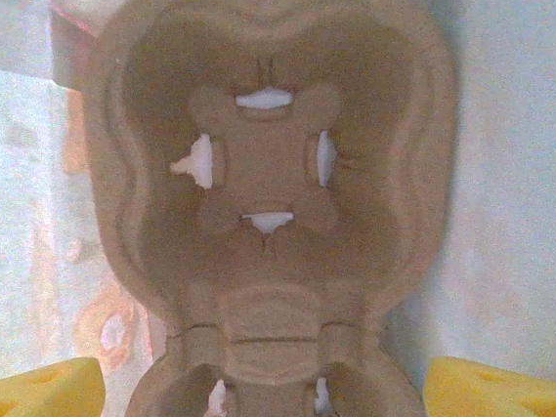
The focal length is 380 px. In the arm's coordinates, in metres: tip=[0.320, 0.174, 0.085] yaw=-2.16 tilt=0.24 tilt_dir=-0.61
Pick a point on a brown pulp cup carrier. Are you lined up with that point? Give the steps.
Brown pulp cup carrier: pixel (266, 313)
Where the gripper would land: (262, 330)
Error right in the picture ≈ 0.002 m
Error up in the picture ≈ 0.005 m
Picture right, in the arm's axes = (cos(yaw), sin(yaw)) = (cos(-2.16), sin(-2.16)) = (-0.556, -0.831)
Picture up, in the arm's axes = (-sin(yaw), cos(yaw)) = (0.831, -0.556)
Move = error right · picture right + error up · picture up = 0.002 · (-0.556, -0.831) + 0.005 · (0.831, -0.556) = (0.003, -0.004) m
Target = tip + move = (0.320, 0.174) + (0.003, -0.004) = (0.323, 0.170) m
Distance to move = √(0.003² + (-0.004)²) = 0.005 m
Lined up (within 0.02 m)? 0.005 < 0.02, so yes
